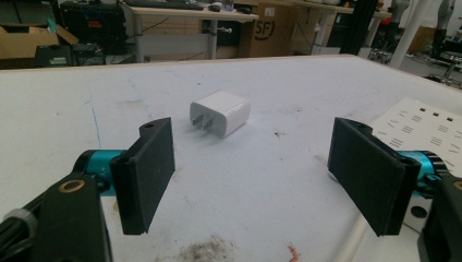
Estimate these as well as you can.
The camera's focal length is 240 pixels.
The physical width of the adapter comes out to 5.8cm.
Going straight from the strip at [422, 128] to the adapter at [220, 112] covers 21.5cm.
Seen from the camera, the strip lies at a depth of 25.0cm.
